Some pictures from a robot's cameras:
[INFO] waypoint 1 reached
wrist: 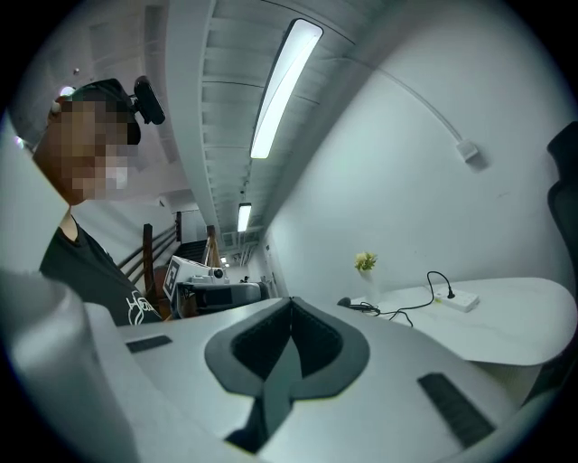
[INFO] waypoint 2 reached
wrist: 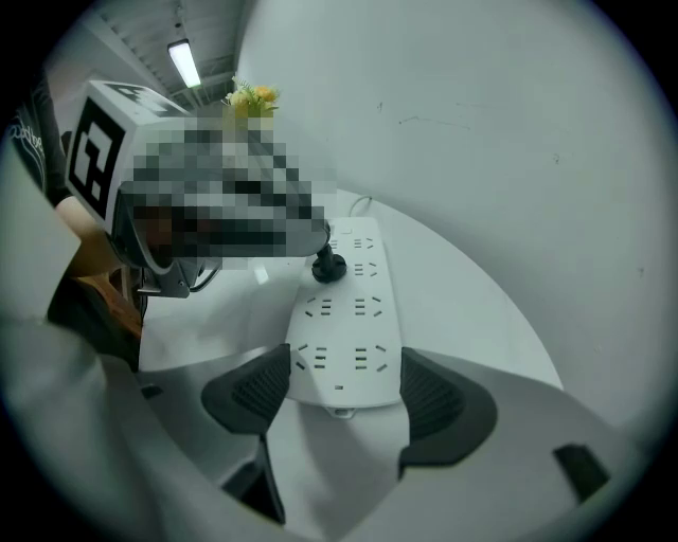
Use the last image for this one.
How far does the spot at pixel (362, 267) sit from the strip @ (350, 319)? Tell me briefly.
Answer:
Roughly 5cm in a straight line.
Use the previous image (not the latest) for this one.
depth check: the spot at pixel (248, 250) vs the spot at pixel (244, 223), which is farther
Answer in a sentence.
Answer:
The spot at pixel (248, 250) is further away.
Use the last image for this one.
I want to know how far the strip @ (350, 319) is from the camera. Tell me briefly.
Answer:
Roughly 11cm.
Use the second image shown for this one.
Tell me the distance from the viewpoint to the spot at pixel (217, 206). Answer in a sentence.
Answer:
The camera is 7cm from the spot at pixel (217, 206).
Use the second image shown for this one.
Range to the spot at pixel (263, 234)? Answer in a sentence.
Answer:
The spot at pixel (263, 234) sits about 9cm away.
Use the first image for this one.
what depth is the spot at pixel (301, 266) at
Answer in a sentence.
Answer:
It's roughly 208cm from the lens.
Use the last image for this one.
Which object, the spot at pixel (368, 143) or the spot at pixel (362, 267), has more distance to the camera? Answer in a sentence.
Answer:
The spot at pixel (368, 143) lies farther out.
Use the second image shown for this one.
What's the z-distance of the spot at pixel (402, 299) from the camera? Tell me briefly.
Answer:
18cm or so.
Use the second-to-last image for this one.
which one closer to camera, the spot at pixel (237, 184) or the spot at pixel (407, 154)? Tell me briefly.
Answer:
The spot at pixel (407, 154).
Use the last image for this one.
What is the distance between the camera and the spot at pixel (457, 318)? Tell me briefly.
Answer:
Depth: 16cm.
